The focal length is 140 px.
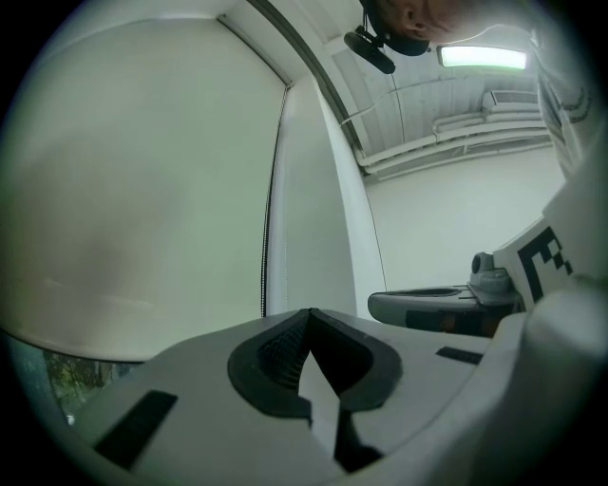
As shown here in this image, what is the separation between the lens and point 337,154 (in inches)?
14.21

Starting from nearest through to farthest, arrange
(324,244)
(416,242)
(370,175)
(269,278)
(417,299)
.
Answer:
(417,299) < (324,244) < (269,278) < (416,242) < (370,175)

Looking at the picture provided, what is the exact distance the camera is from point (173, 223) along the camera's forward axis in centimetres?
18.1

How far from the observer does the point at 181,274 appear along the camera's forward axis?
0.181 metres

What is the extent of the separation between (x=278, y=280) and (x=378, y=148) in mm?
2108

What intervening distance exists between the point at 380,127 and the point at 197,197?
1.992m

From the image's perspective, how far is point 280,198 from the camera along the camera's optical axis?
41.1cm

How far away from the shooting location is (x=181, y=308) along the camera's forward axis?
0.171m

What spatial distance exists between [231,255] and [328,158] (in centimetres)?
33.2

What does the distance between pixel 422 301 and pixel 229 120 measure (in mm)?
536

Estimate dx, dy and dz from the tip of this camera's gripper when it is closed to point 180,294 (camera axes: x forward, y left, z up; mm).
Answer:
(63, 203, -29)

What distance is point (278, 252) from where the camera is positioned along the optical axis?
0.358m

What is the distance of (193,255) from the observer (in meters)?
0.204

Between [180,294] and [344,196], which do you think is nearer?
[180,294]

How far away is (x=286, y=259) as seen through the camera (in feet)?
1.112

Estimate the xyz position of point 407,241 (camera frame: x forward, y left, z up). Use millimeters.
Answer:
(1388, -1113, 1)

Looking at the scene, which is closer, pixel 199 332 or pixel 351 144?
pixel 199 332

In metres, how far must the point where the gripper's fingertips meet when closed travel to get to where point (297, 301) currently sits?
0.197

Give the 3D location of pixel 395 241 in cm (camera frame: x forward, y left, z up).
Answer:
(145.6, -100.7, 0.1)

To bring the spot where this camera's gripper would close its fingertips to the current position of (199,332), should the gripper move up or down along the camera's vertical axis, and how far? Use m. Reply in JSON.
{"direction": "down", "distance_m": 0.098}

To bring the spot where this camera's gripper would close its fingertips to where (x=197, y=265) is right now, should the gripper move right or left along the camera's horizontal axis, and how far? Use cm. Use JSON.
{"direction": "left", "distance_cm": 19.1}

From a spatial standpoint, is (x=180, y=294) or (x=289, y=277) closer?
(x=180, y=294)

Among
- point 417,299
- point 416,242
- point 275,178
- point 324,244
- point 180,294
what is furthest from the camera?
point 416,242

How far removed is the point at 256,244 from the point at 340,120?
5.208 ft

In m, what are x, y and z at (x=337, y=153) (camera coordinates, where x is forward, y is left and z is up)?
(0.365, -0.090, 0.252)

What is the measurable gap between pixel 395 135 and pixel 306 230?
2021 mm

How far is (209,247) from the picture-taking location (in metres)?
0.231
